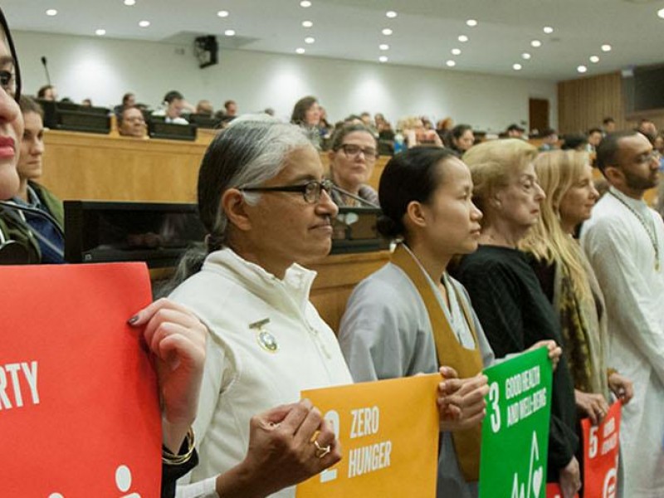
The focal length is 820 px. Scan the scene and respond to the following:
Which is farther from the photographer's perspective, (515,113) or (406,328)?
(515,113)

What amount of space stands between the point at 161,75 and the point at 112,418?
57.4 feet

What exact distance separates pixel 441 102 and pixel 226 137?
800 inches

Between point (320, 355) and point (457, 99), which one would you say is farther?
point (457, 99)

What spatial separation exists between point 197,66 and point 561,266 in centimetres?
1630

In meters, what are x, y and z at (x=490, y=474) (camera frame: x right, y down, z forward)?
(0.40, 0.56, 2.06)

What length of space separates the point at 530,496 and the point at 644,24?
15.8 m

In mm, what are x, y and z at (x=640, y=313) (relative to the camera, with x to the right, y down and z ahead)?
(1199, 250, 3201)

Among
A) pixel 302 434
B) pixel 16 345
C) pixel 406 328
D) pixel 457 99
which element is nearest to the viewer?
pixel 16 345

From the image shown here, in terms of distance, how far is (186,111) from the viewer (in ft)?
33.8

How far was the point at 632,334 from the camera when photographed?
10.7ft

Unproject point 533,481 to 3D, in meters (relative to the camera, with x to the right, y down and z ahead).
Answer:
(0.57, 0.66, 2.34)

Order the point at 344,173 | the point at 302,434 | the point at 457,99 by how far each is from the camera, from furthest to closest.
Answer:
the point at 457,99, the point at 344,173, the point at 302,434

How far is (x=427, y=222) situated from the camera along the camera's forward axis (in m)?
2.27

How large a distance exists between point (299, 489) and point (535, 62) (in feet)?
67.1

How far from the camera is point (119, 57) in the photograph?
17250mm

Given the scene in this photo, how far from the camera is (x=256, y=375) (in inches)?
56.3

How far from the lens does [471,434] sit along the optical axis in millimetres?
2170

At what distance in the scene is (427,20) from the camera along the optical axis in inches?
615

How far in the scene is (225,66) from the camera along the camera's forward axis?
1852 cm

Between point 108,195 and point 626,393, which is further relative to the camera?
point 108,195

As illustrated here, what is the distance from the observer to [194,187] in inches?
234

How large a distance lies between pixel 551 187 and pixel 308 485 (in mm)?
1811
